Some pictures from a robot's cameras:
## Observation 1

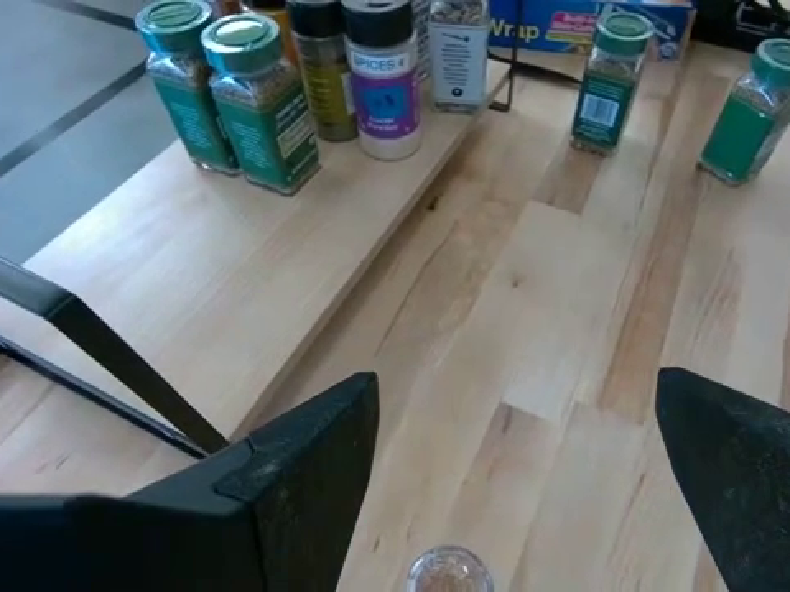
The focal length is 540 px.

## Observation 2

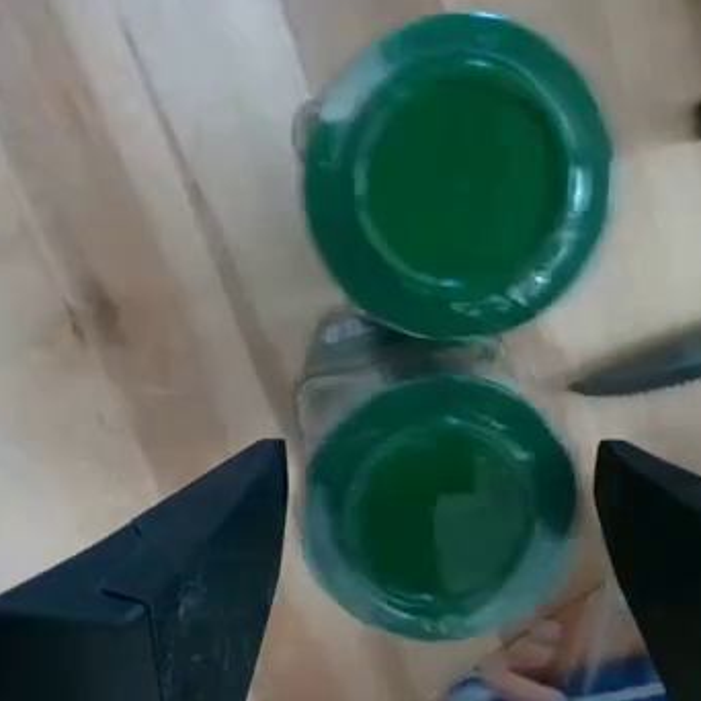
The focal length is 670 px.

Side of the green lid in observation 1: left.
